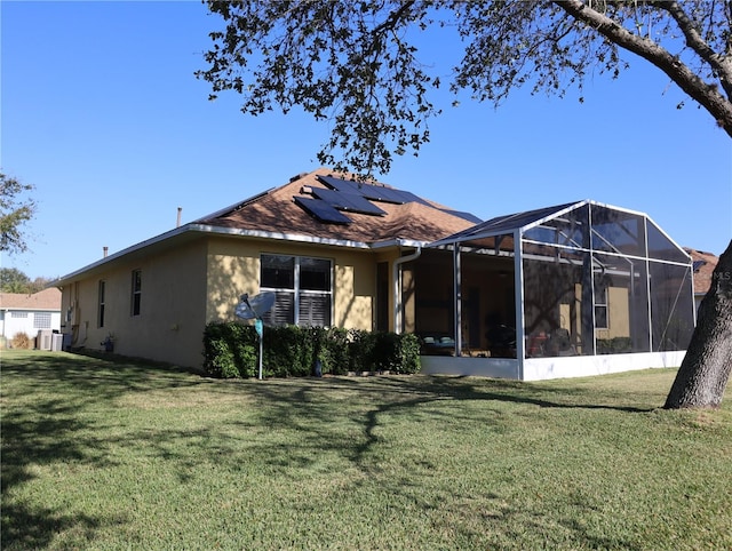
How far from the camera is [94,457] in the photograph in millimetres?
5105

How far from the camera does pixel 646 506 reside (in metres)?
4.10

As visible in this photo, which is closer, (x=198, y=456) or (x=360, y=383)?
(x=198, y=456)

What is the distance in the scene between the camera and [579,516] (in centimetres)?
391

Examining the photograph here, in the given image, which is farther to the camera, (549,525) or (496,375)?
(496,375)

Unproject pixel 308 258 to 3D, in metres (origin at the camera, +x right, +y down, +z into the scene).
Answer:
(-1.39, -0.40, 13.45)

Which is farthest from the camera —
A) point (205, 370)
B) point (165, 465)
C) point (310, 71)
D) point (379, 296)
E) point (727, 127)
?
point (379, 296)

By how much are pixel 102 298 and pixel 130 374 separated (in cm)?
983

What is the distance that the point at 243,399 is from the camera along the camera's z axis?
8.31 meters

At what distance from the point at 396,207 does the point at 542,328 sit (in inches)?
275

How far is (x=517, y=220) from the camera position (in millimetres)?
12812

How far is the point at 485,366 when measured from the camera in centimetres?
1187

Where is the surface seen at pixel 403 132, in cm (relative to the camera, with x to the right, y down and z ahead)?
(68, -261, 1017)

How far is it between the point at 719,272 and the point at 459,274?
234 inches

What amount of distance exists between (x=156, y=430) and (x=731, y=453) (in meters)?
5.99

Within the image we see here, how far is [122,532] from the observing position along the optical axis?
3545 mm

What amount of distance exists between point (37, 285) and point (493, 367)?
221 feet

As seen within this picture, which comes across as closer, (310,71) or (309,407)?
(309,407)

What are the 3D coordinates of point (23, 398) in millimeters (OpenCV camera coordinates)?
(-4863, 1745, 7934)

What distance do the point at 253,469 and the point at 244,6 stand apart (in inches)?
250

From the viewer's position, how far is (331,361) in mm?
12109

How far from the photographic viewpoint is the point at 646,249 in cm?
1427

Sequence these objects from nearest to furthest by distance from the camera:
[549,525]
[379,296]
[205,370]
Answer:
1. [549,525]
2. [205,370]
3. [379,296]
